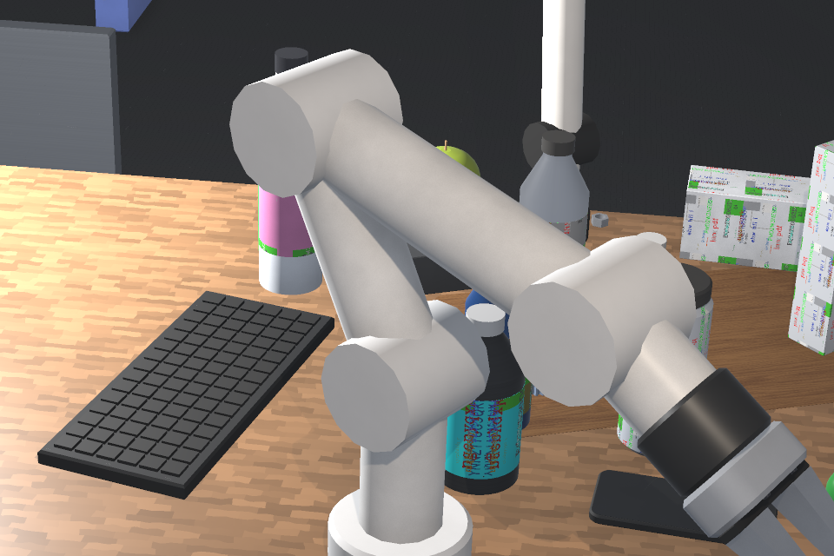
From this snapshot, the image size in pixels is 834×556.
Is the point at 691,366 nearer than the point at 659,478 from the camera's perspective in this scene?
Yes

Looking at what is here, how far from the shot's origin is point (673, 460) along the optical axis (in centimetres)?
110.8

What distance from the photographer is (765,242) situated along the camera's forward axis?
1813 mm

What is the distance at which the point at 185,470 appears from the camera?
1447 millimetres

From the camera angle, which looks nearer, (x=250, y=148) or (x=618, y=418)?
(x=250, y=148)

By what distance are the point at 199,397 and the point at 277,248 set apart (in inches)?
8.86

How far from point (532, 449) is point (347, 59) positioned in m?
0.41

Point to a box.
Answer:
(744, 218)

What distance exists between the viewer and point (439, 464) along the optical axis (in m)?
1.32

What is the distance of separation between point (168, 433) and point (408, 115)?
2.43 meters

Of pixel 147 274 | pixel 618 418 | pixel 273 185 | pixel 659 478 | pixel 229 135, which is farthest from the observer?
pixel 229 135

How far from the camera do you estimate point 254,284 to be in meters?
1.76

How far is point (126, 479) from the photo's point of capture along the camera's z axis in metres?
1.45

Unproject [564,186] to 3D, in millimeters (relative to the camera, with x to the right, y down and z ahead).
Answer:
(132, -82, 1652)

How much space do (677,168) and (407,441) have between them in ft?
8.06

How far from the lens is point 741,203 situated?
1.80 m

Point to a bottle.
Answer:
(488,418)

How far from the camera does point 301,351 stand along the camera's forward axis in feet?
5.32

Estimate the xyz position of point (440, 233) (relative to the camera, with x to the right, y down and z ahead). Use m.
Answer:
(0.015, -0.029, 1.183)
